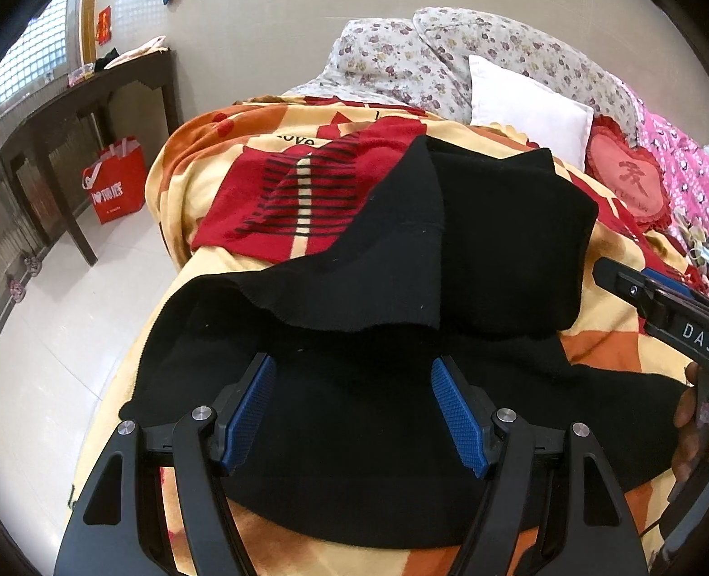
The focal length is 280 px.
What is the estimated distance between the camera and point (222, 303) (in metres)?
0.146

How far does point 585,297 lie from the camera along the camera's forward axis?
20.4cm

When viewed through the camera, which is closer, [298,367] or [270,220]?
[298,367]

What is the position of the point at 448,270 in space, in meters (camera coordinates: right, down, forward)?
(0.058, -0.011, 0.166)

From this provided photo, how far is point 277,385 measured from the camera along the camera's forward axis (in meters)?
0.145

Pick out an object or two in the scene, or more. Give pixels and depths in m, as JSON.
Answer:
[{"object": "blanket", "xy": [246, 145], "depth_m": 0.314}, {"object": "black pants", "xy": [402, 426], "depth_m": 0.136}]

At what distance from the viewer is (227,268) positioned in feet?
0.685

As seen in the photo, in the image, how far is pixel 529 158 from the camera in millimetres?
156

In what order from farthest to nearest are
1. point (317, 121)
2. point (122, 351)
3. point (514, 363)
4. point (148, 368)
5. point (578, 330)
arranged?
point (122, 351), point (317, 121), point (578, 330), point (514, 363), point (148, 368)

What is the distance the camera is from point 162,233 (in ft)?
1.110

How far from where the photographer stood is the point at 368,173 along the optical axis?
223mm

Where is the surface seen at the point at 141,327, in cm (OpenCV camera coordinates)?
(-70.8, 12.8, 72.3)

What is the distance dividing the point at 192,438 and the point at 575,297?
250 millimetres

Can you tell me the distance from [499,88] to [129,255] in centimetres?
144.9

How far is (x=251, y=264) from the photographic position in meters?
0.214

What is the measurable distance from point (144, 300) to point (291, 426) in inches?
38.21

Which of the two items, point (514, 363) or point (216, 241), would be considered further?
point (216, 241)

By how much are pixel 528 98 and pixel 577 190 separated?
0.610 m
